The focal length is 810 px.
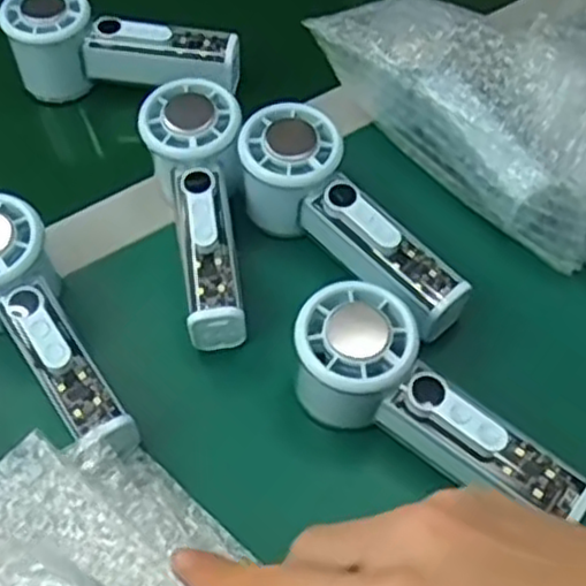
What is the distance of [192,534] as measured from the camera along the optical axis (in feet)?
1.25

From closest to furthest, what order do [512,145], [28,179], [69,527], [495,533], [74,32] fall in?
[495,533], [69,527], [512,145], [74,32], [28,179]

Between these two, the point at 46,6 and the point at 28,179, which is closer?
the point at 46,6

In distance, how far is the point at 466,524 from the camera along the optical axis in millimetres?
244

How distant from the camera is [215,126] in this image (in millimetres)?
464

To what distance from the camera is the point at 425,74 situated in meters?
0.48

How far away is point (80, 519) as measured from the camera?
0.35 meters

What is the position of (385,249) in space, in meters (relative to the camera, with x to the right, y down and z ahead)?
(0.049, -0.023, 0.433)

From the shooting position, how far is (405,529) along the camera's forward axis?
0.25 meters

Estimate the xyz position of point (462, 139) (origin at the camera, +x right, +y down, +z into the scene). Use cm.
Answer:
(9.7, -8.8, 46.9)

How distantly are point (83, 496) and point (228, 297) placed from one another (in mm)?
125

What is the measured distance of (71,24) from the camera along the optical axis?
52.0cm

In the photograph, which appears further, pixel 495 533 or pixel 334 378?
pixel 334 378

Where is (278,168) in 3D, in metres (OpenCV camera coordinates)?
(-0.008, -0.068, 0.444)

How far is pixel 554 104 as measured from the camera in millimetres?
445

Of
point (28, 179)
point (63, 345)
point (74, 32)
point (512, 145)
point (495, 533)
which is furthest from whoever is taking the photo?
point (28, 179)

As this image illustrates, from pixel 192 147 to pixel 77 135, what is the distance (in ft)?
0.61

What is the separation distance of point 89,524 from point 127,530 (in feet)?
0.06

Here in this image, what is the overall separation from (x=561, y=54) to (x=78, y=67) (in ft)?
1.00

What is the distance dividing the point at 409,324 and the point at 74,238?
227 mm

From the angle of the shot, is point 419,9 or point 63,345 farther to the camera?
point 419,9

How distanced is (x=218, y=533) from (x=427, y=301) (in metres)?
0.16

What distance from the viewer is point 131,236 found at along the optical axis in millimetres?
511
